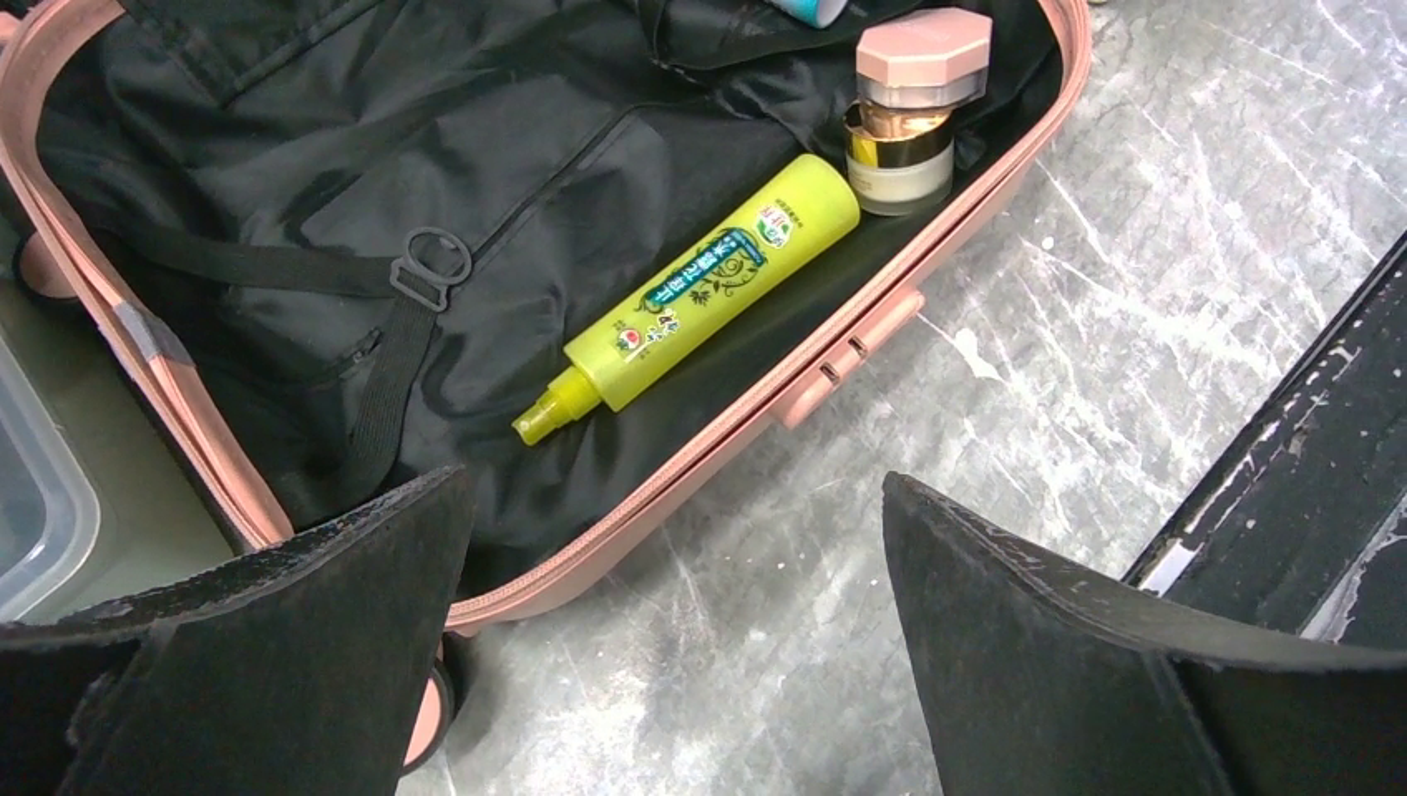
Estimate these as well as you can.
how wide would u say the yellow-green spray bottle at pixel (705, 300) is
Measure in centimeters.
My estimate is 4.1cm.

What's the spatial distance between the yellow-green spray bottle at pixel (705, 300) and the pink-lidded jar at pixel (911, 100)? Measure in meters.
Around 0.143m.

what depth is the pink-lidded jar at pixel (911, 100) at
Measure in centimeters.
Its depth is about 35.4cm.

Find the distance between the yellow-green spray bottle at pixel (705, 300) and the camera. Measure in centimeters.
Looks like 36.0cm.

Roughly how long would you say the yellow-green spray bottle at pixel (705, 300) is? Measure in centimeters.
Roughly 21.2cm.

